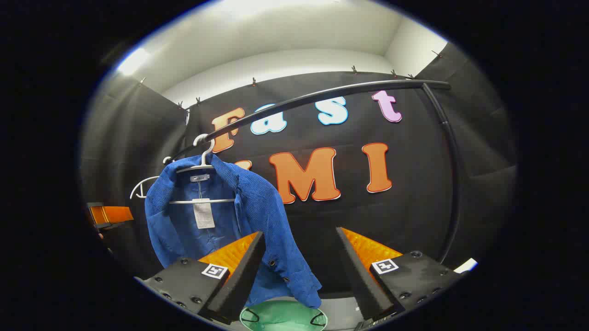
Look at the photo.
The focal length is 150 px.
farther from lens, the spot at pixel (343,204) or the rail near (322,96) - the spot at pixel (343,204)
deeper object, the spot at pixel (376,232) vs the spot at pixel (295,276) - the spot at pixel (376,232)
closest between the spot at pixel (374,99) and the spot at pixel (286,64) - the spot at pixel (374,99)
